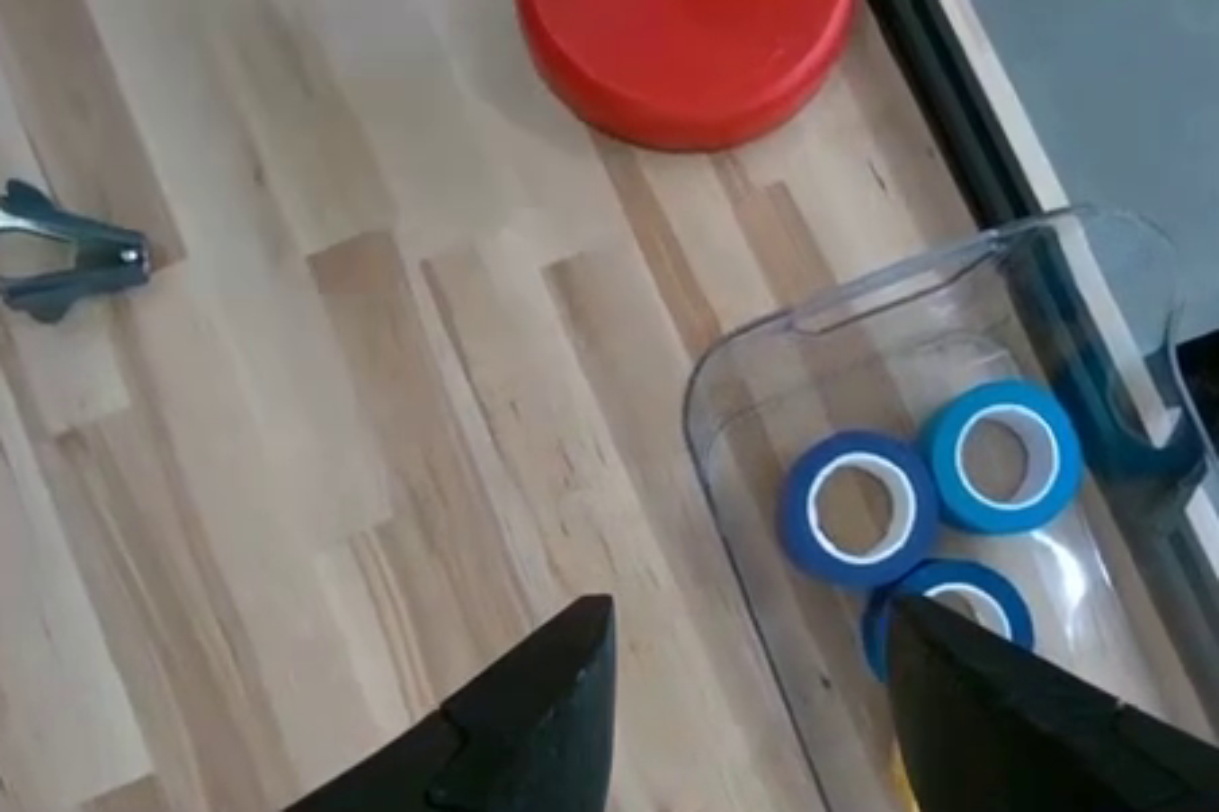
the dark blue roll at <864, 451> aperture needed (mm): 62
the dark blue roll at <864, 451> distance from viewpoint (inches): 13.6
